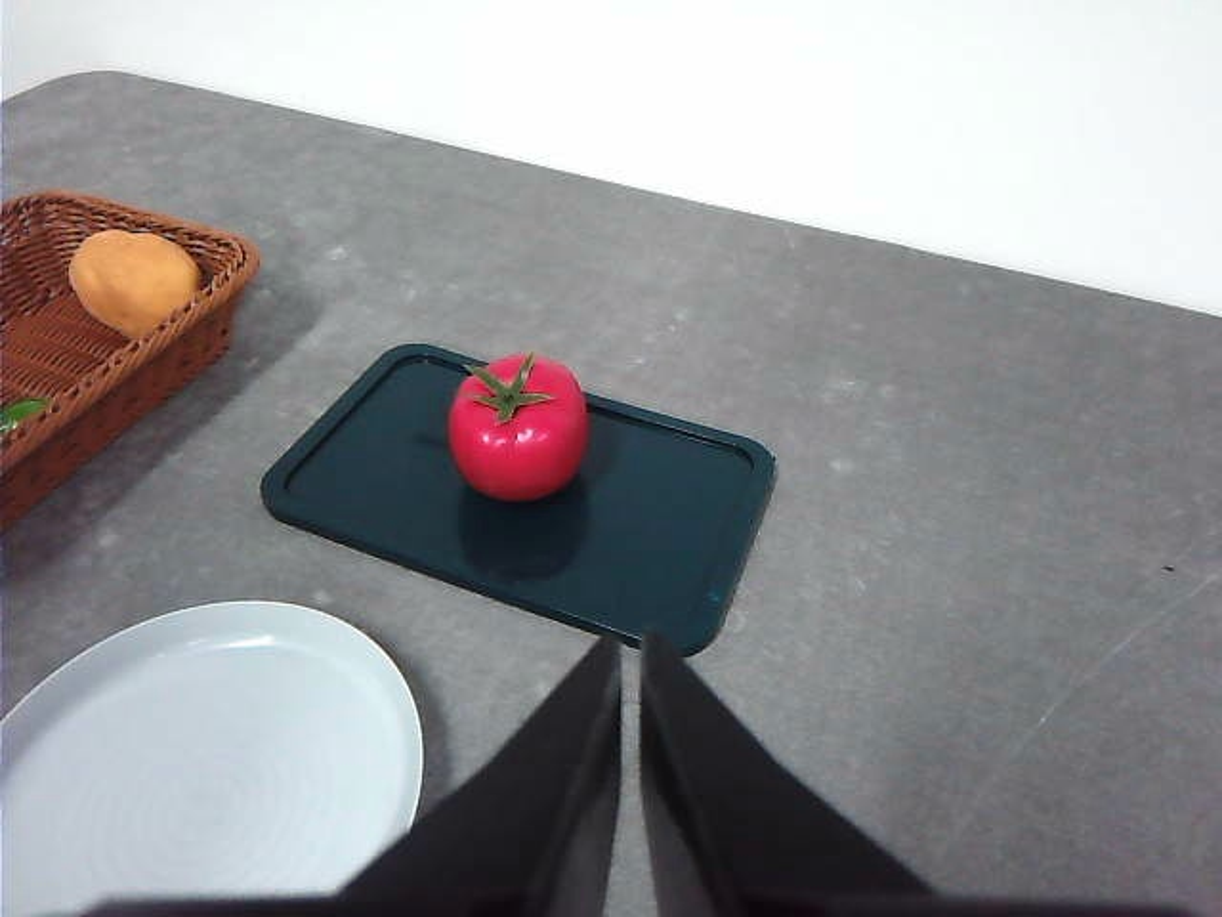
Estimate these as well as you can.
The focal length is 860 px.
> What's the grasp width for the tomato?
7.6 cm
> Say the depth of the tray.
48.5 cm
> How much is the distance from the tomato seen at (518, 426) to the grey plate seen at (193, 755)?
21.0 cm
